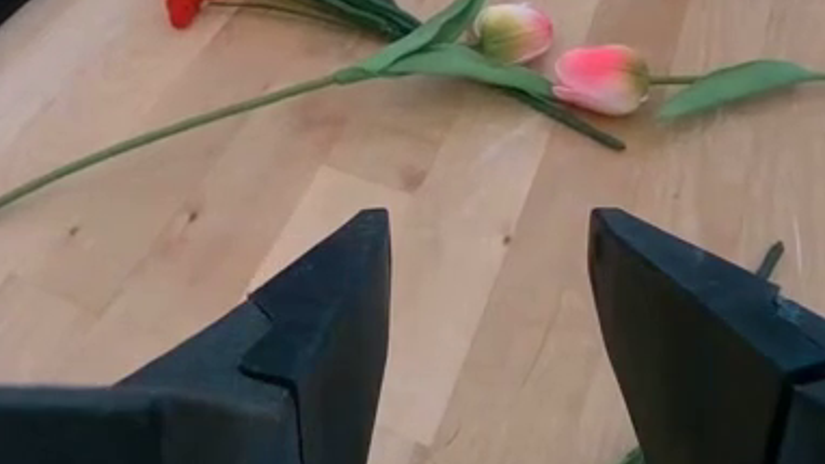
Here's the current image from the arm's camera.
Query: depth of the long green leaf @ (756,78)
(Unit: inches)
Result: I'd estimate 14.1 in.
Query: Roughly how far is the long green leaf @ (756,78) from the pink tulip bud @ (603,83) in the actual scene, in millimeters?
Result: About 89 mm, straight-line.
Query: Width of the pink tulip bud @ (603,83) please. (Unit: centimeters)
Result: Looks like 3.2 cm.
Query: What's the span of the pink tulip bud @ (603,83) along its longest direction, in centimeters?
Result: I make the pink tulip bud @ (603,83) about 4.7 cm.
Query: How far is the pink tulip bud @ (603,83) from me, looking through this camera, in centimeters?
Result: Approximately 33.4 cm.
